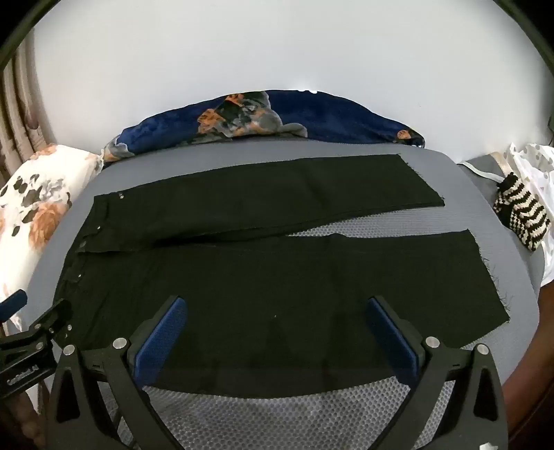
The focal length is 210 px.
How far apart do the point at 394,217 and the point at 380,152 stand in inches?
9.69

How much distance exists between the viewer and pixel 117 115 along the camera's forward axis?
0.51 m

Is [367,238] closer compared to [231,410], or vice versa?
[231,410]

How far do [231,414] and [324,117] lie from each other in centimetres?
59.0

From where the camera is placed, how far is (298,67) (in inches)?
17.54

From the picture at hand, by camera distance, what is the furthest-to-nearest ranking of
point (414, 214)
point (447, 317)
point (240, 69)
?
point (240, 69) > point (414, 214) > point (447, 317)

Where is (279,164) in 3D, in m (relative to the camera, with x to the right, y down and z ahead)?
(0.006, -0.145, 0.428)

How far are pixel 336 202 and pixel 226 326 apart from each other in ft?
0.82

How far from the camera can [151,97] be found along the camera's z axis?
1.599 ft

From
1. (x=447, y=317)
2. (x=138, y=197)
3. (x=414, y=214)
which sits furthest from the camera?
(x=138, y=197)

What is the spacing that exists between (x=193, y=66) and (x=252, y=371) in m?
0.70

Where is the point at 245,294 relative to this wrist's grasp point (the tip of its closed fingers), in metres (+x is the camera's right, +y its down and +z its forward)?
(-0.038, 0.033, 0.113)

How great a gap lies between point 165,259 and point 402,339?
0.964 ft

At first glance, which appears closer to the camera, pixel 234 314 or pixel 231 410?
pixel 231 410

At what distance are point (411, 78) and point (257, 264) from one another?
0.67 metres

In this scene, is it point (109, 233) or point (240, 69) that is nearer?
point (109, 233)

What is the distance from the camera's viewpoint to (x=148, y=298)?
0.24 meters

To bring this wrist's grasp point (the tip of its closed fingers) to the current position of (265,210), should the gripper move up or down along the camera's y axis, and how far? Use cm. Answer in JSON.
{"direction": "up", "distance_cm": 7.4}

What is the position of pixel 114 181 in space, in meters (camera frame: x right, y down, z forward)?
(-0.452, -0.149, 0.458)

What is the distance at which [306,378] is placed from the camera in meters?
0.18

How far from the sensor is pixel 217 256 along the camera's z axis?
0.912 feet

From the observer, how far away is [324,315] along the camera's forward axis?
0.724ft

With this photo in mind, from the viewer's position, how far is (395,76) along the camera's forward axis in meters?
0.42

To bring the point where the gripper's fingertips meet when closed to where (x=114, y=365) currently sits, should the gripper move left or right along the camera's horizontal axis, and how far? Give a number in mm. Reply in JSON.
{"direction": "left", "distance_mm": 60}

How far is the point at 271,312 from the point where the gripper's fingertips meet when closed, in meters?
0.11

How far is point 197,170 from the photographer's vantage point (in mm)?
443

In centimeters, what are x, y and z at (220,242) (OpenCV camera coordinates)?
(-7.9, 1.1, 29.3)
